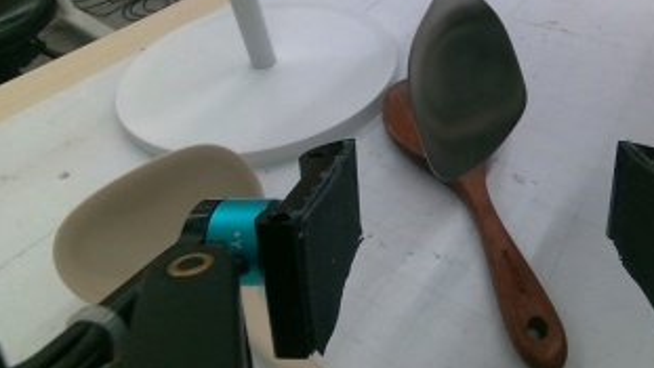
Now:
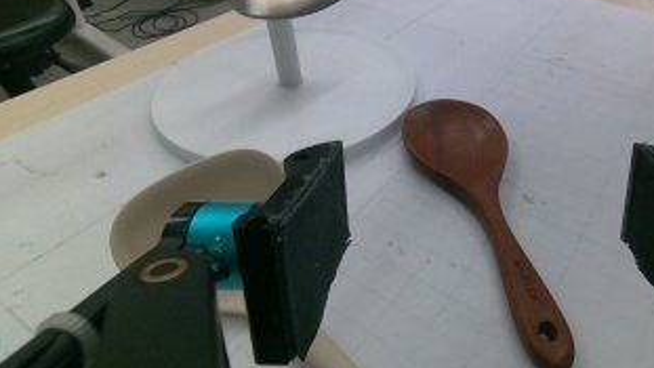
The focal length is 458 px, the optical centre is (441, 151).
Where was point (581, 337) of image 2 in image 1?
[575, 331]
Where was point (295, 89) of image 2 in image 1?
[268, 71]
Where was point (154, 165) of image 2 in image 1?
[120, 162]
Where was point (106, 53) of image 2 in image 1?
[98, 39]
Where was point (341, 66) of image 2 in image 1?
[318, 43]
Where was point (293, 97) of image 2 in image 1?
[266, 81]
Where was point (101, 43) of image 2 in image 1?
[92, 28]
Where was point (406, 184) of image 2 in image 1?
[388, 169]
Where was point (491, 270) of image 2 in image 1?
[477, 260]
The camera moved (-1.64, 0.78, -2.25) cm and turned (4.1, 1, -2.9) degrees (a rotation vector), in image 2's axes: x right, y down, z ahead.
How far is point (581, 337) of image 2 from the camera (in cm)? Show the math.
In image 1: (575, 331)
Lens distortion: small
Corrected for the turn = (575, 331) rotated by (-4.1, -1, 2.9) degrees = (560, 376)
Shift in y = 376 − 337 = 39 px
Pixels from centre = 376 − 151 = 225 px
Depth = (focal length × move down − pixels from centre × move ahead) ÷ shift = (458 × 0.78 − 225 × (-2.25)) ÷ 39 = (357.24 − (-506.25)) ÷ 39 = 863.49 ÷ 39 = 22.1 cm
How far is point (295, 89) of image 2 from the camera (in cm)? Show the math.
In image 1: (268, 71)
Lens distortion: small
Corrected for the turn = (268, 71) rotated by (-4.1, -1, 2.9) degrees = (264, 95)
Shift in x = 264 − 295 = -31 px
Pixels from centre = 264 − 441 = -177 px
Depth = (focal length × move right − pixels from centre × move ahead) ÷ shift = (458 × (-1.64) − (-177) × (-2.25)) ÷ (-31) = (-751.12 − 398.25) ÷ (-31) = -1149.37 ÷ (-31) = 37.1 cm
